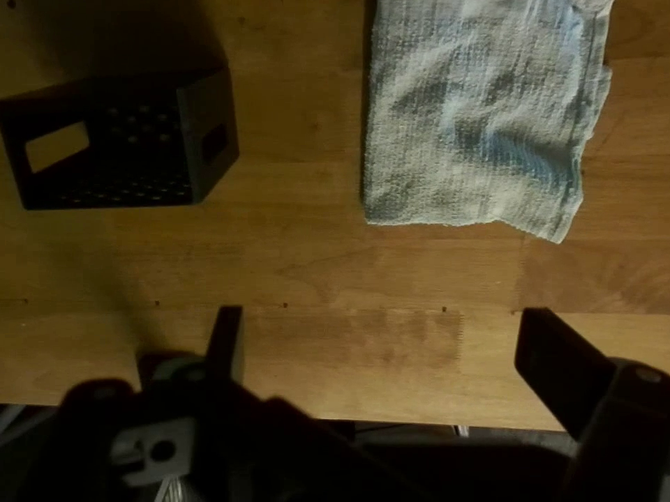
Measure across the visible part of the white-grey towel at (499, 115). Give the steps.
Real size ≈ 17.7 cm
Opposite edges: (368, 107), (595, 121)
Apparent size = √((595 - 368)² + (121 - 107)²) = 227 px
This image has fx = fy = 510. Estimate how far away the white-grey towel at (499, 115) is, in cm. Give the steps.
Depth = focal length × real size / apparent size = 510 × 17.7 / 227 = 39.8 cm
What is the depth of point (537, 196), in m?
0.421
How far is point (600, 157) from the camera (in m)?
0.436
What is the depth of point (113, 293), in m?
0.559
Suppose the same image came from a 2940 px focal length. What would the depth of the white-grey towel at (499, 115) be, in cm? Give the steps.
Depth = focal length × real size / apparent size = 2940 × 17.7 / 227 = 229.2 cm
